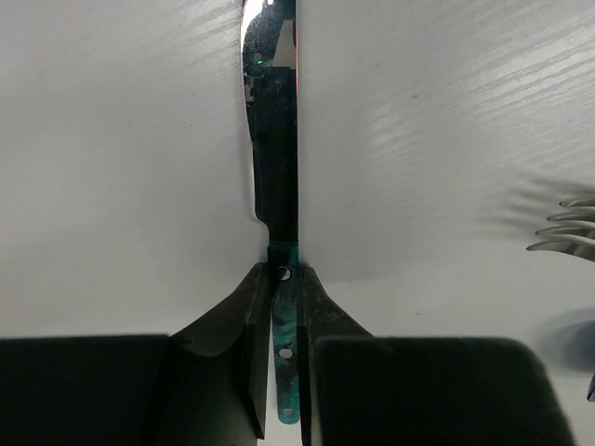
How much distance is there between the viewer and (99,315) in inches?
6.80

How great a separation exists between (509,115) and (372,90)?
43 mm

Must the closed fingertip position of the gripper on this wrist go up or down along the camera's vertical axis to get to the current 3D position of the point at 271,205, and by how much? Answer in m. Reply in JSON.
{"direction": "up", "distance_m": 0.024}

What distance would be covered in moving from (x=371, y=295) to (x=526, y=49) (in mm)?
100

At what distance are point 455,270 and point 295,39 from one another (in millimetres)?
103

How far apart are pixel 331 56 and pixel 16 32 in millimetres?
96

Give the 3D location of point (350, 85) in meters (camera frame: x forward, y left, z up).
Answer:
(0.110, -0.015, 0.043)

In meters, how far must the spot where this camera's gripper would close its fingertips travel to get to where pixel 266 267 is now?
0.015

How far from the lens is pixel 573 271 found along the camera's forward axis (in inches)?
5.47

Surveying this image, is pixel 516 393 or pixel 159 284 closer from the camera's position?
pixel 516 393

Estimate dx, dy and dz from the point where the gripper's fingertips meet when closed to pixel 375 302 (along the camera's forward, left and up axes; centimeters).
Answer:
(0.5, -3.8, -1.5)

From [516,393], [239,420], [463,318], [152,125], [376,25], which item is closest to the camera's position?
[516,393]

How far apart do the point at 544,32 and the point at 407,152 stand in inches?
1.88

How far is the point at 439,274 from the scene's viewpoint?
0.145 metres

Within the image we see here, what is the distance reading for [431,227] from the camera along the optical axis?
13.3 centimetres

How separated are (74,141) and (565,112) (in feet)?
0.528

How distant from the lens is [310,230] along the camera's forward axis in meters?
0.139

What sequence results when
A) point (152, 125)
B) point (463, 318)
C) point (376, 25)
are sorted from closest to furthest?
point (376, 25) → point (152, 125) → point (463, 318)

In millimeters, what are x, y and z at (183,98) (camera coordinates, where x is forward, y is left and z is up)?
(116, 37, 42)

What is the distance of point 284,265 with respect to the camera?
142 mm

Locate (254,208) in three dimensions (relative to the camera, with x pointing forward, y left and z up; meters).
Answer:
(0.135, 0.017, 0.007)

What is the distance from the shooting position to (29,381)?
0.102ft

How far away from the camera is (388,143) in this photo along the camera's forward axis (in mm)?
119

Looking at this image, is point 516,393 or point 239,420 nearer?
point 516,393

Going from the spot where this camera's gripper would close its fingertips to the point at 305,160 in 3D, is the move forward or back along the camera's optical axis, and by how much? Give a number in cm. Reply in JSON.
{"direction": "back", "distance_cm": 2.5}

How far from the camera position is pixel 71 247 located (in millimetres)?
152

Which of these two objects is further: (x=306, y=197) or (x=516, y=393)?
(x=306, y=197)
